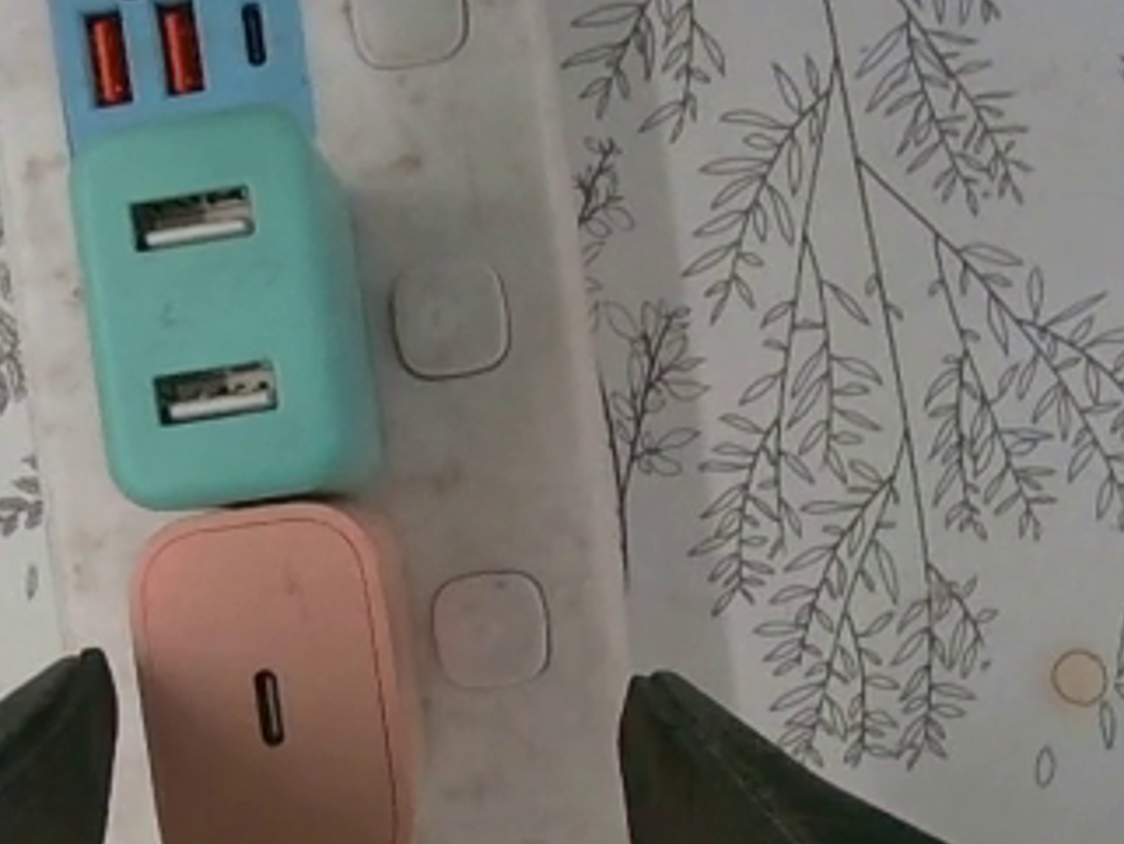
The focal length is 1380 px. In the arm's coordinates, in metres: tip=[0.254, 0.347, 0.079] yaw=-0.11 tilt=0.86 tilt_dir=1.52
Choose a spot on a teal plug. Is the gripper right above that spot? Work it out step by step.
Teal plug: pixel (215, 225)
Going straight down, the gripper lands at: (365, 696)
Error right in the image ≈ -0.014 m
Error up in the image ≈ 0.049 m
Image right, in the arm's axes = (cos(yaw), sin(yaw)) = (cos(-0.11), sin(-0.11)) = (0.994, -0.110)
Image up, in the arm's axes = (-sin(yaw), cos(yaw)) = (0.110, 0.994)
Move = error right · image right + error up · image up = -0.014 · (0.994, -0.110) + 0.049 · (0.110, 0.994) = (-0.009, 0.050) m
Goal = tip + move = (0.254, 0.347) + (-0.009, 0.050) = (0.245, 0.397) m
Length of the move = √((-0.009)² + 0.050²) = 0.051 m
Lined up (within 0.02 m)? 0.051 ≥ 0.02, so no
